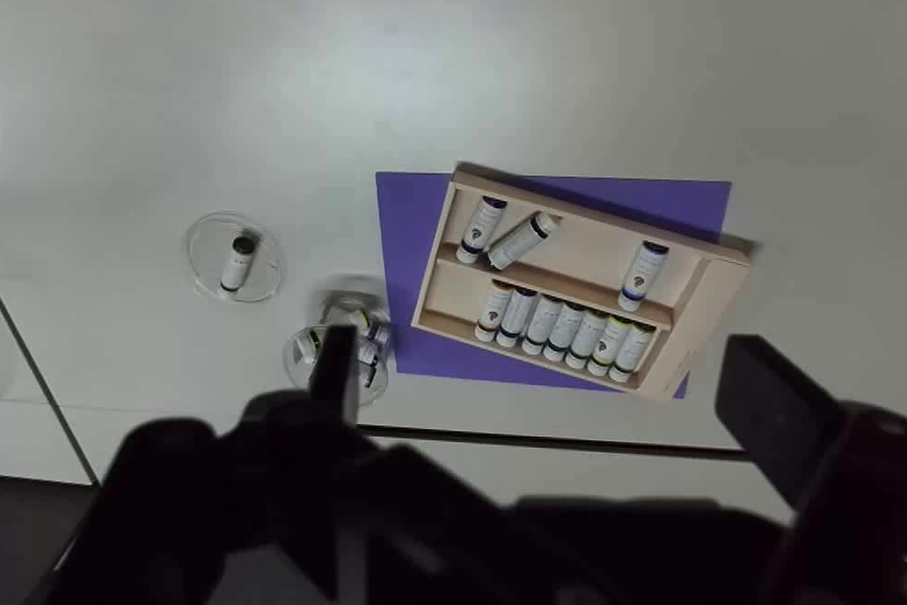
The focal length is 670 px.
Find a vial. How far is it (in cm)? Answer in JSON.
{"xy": [529, 235], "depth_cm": 64.3}
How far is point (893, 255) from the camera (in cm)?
61.6
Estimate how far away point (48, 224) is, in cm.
77.7
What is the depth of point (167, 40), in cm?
62.6
